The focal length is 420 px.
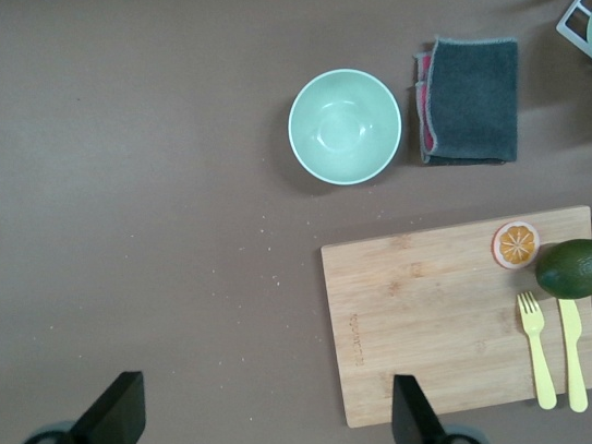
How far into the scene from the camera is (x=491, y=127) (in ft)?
1.60

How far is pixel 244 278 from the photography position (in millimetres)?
526

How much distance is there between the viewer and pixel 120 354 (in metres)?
0.54

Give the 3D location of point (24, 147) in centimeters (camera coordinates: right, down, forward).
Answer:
(-32.5, -8.9, 50.6)

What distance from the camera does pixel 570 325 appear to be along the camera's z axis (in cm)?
51.9

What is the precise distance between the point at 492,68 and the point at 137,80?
413mm

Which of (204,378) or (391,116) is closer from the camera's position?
(391,116)

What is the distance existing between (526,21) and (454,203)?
0.23m

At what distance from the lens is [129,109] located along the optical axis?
50.3cm

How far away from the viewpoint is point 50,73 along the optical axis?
0.50 meters

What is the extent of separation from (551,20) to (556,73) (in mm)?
62

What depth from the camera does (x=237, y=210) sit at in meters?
0.52

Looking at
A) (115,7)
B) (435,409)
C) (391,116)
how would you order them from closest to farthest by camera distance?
(391,116) < (115,7) < (435,409)

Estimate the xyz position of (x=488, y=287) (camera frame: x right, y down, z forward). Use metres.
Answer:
(0.238, 0.081, 0.515)

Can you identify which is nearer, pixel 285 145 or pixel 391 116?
pixel 391 116

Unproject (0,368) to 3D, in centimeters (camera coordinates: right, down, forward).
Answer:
(-37.8, 18.7, 53.5)

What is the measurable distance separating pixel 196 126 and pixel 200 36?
10.2 centimetres

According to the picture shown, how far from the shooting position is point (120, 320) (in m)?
0.53

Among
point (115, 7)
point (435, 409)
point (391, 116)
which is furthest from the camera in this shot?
point (435, 409)

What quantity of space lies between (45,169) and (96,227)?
91 millimetres

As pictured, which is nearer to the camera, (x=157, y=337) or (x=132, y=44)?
(x=132, y=44)

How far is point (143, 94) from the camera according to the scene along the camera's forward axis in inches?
19.73

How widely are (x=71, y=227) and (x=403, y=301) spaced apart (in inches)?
16.47
